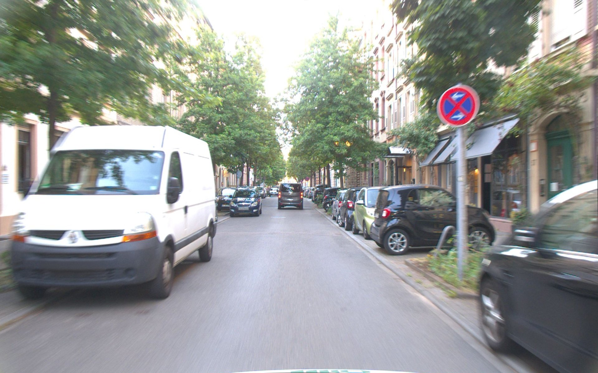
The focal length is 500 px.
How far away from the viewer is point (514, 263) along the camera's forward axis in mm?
4552

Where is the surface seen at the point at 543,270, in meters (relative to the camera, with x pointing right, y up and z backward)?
(1.88, -0.65, -3.96)

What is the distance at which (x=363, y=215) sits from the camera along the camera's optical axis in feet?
51.9

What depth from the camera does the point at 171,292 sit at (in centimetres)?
695

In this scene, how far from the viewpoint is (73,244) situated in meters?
6.20

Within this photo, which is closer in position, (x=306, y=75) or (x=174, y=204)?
(x=174, y=204)

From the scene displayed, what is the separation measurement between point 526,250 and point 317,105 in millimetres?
23322

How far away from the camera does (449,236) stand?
11.5 m

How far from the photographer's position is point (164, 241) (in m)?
6.66

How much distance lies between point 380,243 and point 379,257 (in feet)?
5.02

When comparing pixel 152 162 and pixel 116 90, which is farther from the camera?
pixel 116 90

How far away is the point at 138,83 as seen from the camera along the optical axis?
10.2 metres

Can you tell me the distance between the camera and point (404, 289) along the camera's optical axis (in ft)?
25.5

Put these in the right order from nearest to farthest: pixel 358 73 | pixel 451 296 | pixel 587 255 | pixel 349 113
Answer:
pixel 587 255 → pixel 451 296 → pixel 349 113 → pixel 358 73

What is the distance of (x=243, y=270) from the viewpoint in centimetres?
936

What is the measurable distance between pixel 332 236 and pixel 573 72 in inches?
329

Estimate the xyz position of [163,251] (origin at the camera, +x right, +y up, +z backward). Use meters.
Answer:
(-1.83, -0.85, -6.55)

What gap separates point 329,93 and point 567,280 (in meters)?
26.0

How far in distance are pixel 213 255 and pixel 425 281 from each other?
4.67 metres

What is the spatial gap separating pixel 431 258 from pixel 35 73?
764 cm

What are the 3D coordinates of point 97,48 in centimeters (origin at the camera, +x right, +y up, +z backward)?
(-421, 265, -1028)

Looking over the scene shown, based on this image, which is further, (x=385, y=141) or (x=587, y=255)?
(x=385, y=141)

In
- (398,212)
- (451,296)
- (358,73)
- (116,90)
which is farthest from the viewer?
(358,73)
